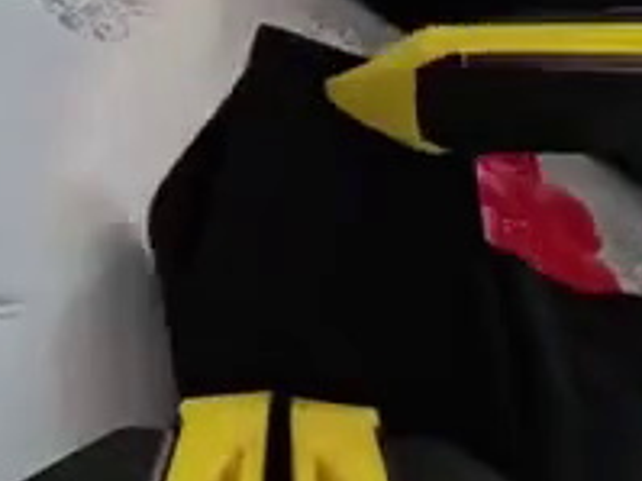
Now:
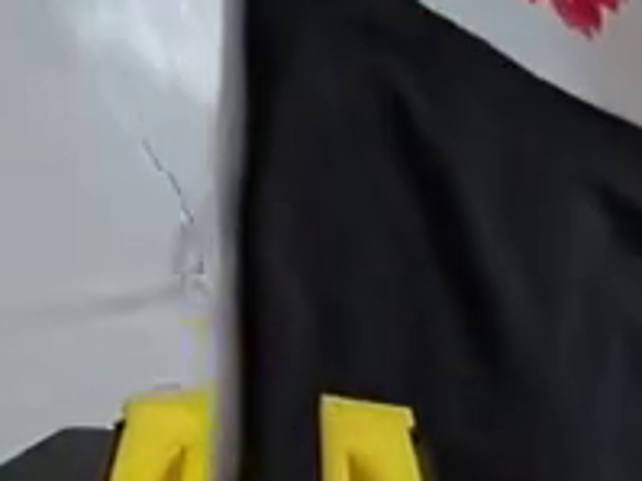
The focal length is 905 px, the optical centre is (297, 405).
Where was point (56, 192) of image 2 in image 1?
out of view
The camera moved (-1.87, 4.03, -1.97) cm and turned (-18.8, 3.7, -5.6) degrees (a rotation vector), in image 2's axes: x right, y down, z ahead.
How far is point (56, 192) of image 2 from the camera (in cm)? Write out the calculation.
Match in image 1: out of view, so can't triangulate
Depth ≈ 17.7 cm
